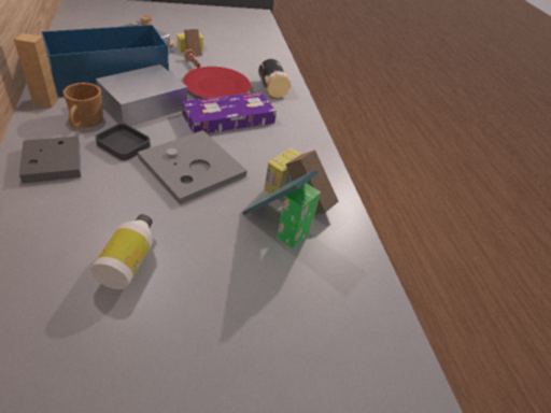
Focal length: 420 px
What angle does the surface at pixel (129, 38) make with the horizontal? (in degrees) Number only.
90
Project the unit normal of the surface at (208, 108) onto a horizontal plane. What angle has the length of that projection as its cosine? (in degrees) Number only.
90
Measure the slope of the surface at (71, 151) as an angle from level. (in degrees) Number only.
0
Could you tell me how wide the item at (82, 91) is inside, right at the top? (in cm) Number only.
7.4
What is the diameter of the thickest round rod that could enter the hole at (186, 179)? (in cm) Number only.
2.9
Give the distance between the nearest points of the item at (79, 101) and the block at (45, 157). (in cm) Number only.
3.0
